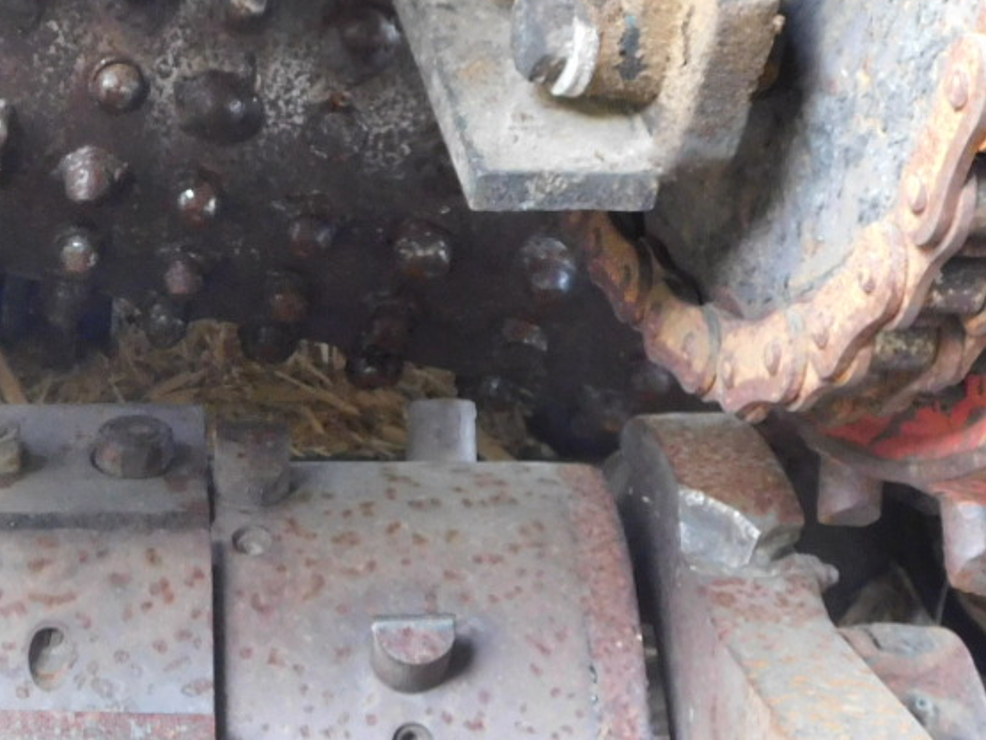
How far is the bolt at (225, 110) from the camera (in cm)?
125.0
